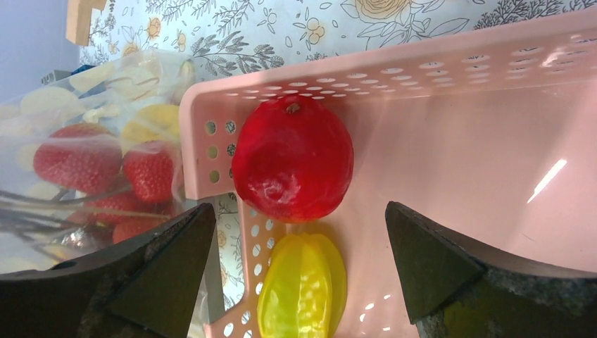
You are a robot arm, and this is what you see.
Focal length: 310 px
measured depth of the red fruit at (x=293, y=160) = 15.5 centimetres
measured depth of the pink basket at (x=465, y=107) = 17.0 centimetres
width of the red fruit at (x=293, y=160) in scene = 6.7 centimetres
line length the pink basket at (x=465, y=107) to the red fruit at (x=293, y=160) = 10.2 centimetres
